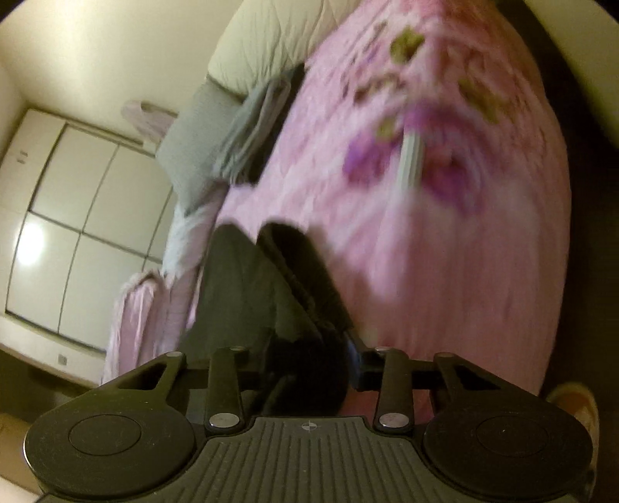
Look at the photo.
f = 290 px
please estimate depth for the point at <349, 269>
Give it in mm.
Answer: Roughly 218 millimetres from the viewpoint.
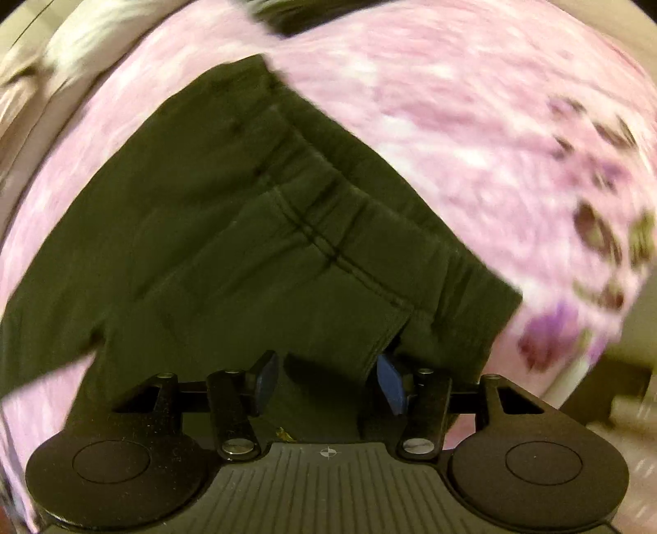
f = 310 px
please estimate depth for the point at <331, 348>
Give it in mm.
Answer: Roughly 172 millimetres from the viewpoint.
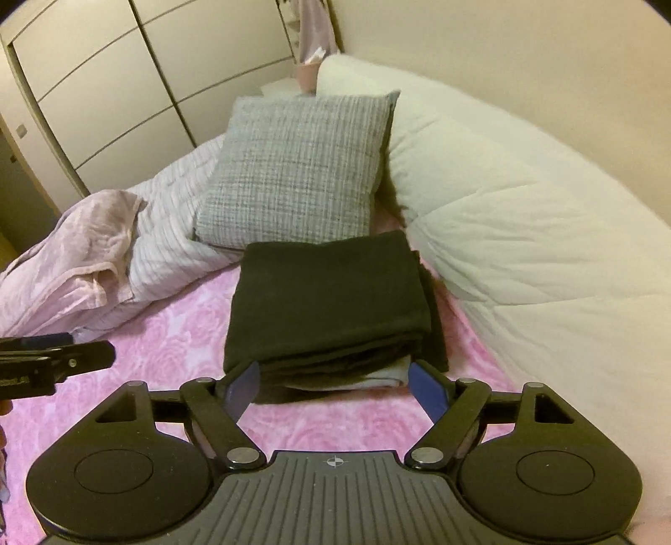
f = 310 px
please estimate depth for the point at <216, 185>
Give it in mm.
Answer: Roughly 626 millimetres from the viewpoint.
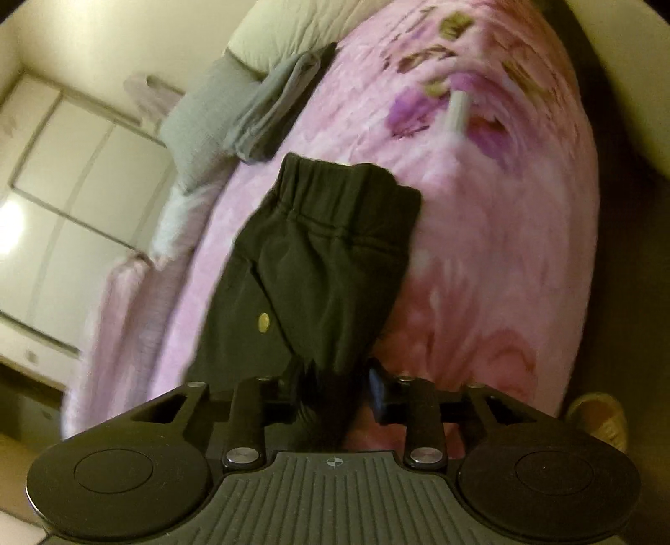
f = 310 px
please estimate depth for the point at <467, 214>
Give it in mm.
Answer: Roughly 191 millimetres from the viewpoint.
